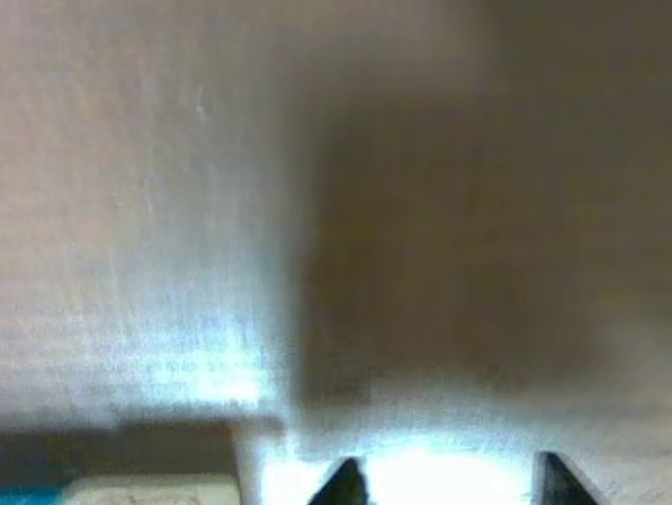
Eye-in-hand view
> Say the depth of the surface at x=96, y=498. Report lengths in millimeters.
116 millimeters
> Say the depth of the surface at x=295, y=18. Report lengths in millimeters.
109 millimeters
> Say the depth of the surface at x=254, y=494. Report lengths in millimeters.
119 millimeters
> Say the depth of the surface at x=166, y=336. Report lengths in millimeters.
118 millimeters
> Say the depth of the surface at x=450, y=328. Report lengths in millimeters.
112 millimeters
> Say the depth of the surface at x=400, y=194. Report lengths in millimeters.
110 millimeters
